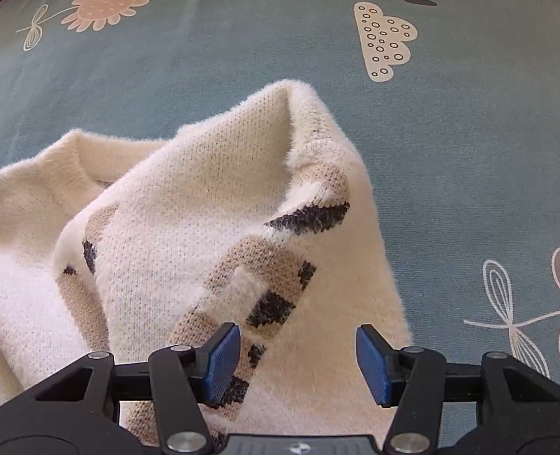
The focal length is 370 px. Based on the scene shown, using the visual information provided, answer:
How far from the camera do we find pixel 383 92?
338 millimetres

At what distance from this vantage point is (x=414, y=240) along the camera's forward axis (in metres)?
0.29

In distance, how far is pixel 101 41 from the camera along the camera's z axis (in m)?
0.41

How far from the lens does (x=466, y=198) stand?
296 mm

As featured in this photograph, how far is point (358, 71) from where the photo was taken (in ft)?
1.15

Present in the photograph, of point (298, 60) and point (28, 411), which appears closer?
point (28, 411)

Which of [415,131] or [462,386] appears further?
[415,131]

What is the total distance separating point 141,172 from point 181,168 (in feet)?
0.10

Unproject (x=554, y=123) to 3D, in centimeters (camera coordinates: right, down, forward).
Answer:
(29.3, -11.8, 31.8)

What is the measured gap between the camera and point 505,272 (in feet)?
0.89

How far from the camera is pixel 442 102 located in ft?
1.09

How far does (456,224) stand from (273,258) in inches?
7.62

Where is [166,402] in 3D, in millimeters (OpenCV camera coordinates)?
(-24, 36, 70)

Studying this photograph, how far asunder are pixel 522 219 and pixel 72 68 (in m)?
0.52

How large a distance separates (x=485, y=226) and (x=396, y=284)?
3.77 inches

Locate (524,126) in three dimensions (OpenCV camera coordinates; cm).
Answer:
(24.8, -10.7, 31.8)

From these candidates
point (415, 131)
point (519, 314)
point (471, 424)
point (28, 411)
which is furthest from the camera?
point (415, 131)

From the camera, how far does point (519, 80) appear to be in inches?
13.40

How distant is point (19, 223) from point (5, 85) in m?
0.29

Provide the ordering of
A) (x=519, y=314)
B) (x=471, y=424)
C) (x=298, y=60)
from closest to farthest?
(x=471, y=424) → (x=519, y=314) → (x=298, y=60)

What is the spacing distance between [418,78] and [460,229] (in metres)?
0.16

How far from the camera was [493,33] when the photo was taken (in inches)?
14.54

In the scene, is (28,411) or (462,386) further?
(462,386)
